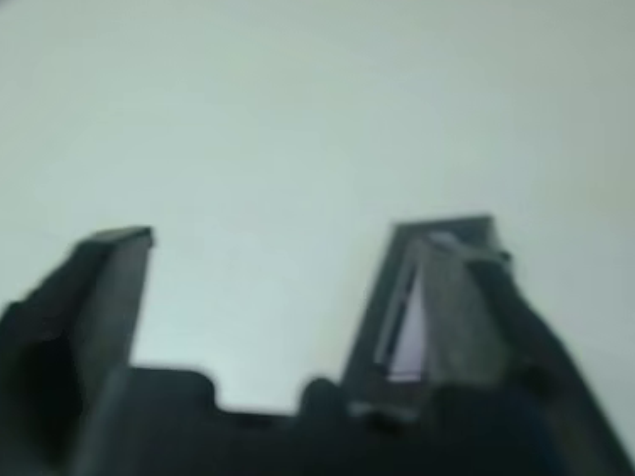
Camera-wise, the surface at (x=554, y=78) or the surface at (x=80, y=49), which is closer? surface at (x=554, y=78)
When you look at this photo, can you tell me which of the two, the surface at (x=536, y=200) or the surface at (x=119, y=152), is positioned farther away from the camera that took it? surface at (x=119, y=152)
Find the depth of the surface at (x=262, y=105). (Unit: m) 0.440
Is the distance from the camera to the surface at (x=610, y=309) greater than the distance to the surface at (x=554, y=49)? Write 1 for yes and 0 for no. 0
What's the spatial distance between the surface at (x=554, y=49) and the surface at (x=610, y=309)? (Unit: m) 0.274
